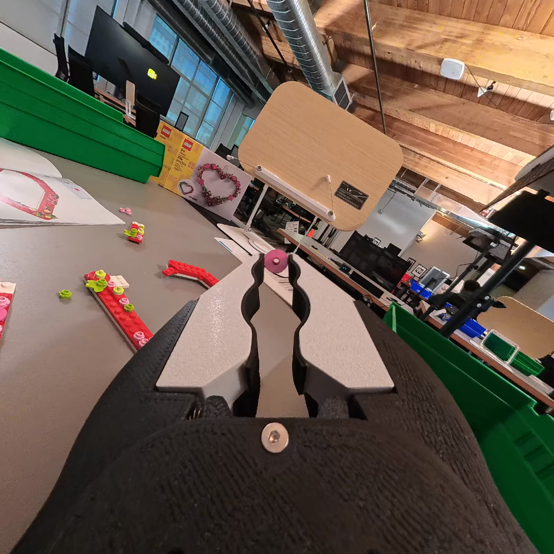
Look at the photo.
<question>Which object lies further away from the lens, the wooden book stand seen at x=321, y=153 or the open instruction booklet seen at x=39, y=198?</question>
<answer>the wooden book stand</answer>
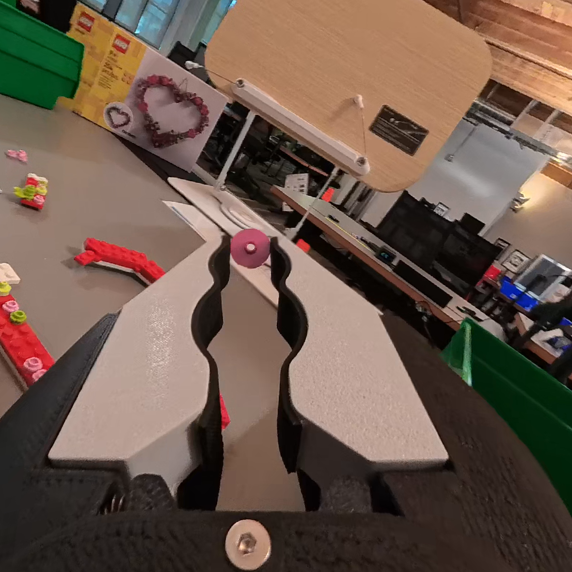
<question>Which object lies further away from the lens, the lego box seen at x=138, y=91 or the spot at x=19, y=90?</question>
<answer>the lego box seen at x=138, y=91</answer>
